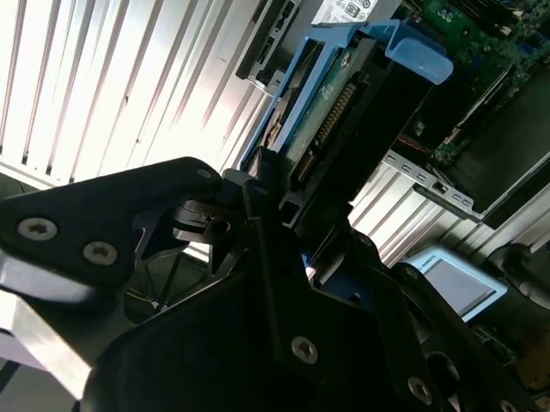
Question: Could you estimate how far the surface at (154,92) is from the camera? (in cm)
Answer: Approximately 51.2cm

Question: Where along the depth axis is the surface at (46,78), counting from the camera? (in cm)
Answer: Approximately 50.5cm

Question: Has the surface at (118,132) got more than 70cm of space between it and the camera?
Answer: Nope

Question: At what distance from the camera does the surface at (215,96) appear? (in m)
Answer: Approximately 0.514m

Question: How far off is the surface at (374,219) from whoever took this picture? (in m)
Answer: Approximately 0.622m

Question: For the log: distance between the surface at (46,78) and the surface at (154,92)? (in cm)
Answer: Approximately 16.1cm

